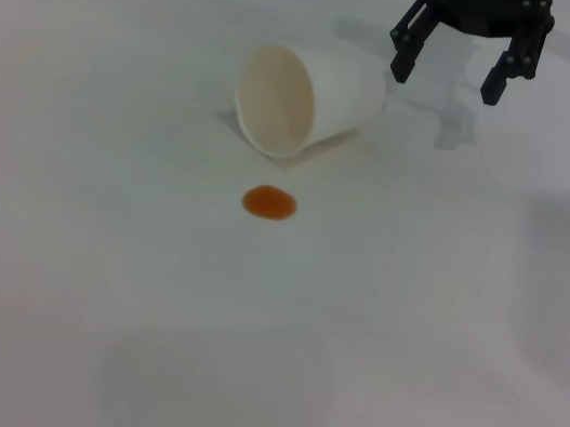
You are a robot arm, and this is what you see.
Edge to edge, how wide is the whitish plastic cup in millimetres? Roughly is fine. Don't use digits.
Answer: Fifty-nine millimetres
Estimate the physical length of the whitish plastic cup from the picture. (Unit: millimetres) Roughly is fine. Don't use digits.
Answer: Ninety-four millimetres
